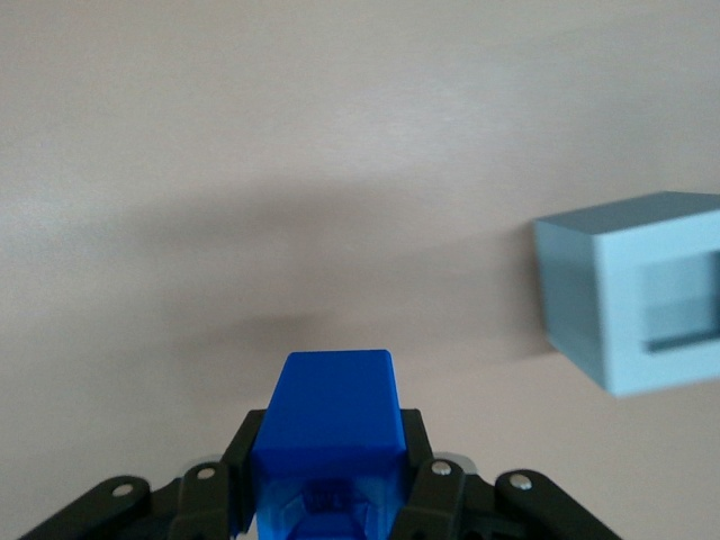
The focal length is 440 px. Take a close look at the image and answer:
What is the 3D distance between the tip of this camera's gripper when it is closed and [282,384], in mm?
25

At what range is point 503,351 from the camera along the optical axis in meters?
0.313

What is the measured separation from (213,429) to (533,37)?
0.345 meters

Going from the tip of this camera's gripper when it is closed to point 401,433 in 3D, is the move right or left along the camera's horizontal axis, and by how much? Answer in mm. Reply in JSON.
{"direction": "right", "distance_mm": 21}

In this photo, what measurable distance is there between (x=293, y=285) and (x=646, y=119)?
0.257 m

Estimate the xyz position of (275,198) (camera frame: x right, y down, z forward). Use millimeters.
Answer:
(-59, -47, 285)

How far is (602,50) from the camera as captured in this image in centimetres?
26.9

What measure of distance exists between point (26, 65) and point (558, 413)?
42.7 centimetres

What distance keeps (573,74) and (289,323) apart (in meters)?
0.247

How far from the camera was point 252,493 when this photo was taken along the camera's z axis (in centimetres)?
12.3

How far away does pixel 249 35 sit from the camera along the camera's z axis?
0.262m

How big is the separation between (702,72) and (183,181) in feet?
1.114

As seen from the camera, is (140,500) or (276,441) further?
(276,441)

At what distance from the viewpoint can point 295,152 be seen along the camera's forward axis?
27.8 cm

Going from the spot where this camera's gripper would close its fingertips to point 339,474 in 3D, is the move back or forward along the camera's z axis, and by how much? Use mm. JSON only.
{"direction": "back", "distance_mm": 33}

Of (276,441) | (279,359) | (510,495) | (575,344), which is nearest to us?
(510,495)

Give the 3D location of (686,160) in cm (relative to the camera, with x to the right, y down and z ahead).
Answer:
(21.5, -7.4, 28.6)

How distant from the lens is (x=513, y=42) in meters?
0.267

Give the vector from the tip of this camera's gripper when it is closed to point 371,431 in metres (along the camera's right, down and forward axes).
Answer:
(0.012, -0.005, -0.025)

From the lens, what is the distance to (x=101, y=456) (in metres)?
0.323

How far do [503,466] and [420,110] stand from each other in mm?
271

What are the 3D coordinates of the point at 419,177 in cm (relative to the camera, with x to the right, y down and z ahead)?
(3.5, -6.1, 28.4)

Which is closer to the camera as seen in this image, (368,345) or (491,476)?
(368,345)

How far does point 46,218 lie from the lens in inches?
11.14

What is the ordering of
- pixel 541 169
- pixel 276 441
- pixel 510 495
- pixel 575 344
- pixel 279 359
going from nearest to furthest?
pixel 510 495
pixel 276 441
pixel 575 344
pixel 541 169
pixel 279 359

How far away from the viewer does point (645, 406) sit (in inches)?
12.87

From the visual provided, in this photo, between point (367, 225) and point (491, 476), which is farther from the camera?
point (491, 476)
